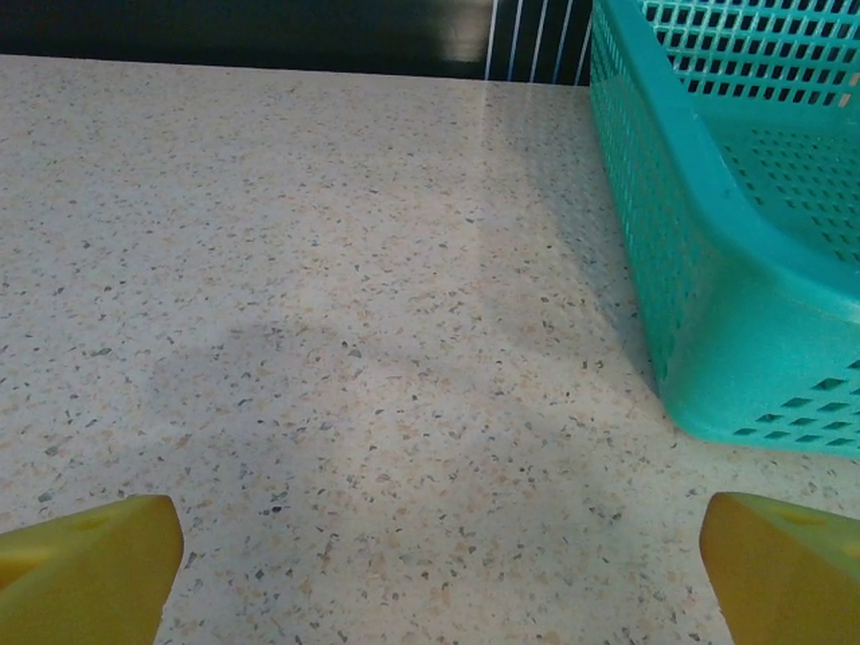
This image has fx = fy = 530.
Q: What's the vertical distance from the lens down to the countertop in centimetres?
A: 16.7 cm
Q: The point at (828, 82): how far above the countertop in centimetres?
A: 3.0 cm
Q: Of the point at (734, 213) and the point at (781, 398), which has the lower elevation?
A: The point at (781, 398)
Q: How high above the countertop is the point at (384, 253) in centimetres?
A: 0.0 cm
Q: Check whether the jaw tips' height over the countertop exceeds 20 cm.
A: No
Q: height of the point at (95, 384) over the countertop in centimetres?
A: 0.0 cm
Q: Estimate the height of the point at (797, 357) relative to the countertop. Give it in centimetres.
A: 7.1 cm
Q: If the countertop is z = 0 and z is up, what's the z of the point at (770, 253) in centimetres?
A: 10.6 cm
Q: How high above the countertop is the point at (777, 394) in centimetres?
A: 5.0 cm
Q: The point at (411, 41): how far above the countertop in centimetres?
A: 1.7 cm
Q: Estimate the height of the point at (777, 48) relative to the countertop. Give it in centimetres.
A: 4.8 cm
